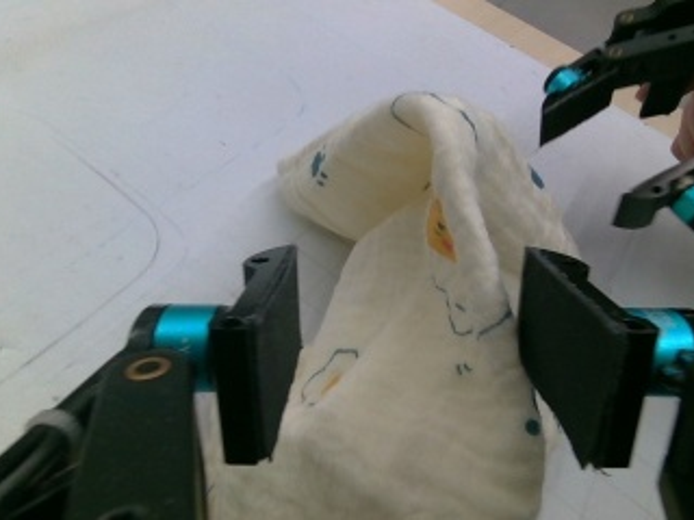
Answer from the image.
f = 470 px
Tell me the distance from the viewpoint to pixel 577,497. I need it in m. -> ~0.184 meters.
I wonder if pixel 358,495 is further away from the camera than pixel 319,31. Yes or no? -> No.
Could you estimate how far pixel 660,163 is from the camera? I need it in m. -> ~0.338 meters.
distance camera pixel 395,473
I need it in m. -> ~0.107 meters.
What's the depth of pixel 328,423 in this frame? I need it in m. -> ~0.123 meters.
Can you tell how far pixel 371,24 is from the camera? I need it in m. -> ~0.368 meters.
